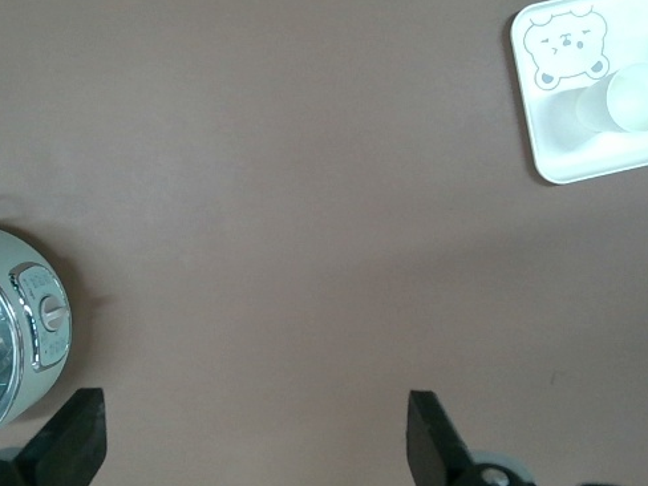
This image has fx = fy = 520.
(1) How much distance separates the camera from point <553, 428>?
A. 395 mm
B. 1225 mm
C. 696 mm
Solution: C.
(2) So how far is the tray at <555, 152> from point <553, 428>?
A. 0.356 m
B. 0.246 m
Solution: A.
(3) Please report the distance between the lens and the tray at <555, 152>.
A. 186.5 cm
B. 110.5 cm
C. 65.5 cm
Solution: C.
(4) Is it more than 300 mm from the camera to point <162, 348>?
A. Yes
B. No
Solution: A.
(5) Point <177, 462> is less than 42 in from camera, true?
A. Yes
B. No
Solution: A.
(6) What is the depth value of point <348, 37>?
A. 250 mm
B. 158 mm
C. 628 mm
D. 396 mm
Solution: C.
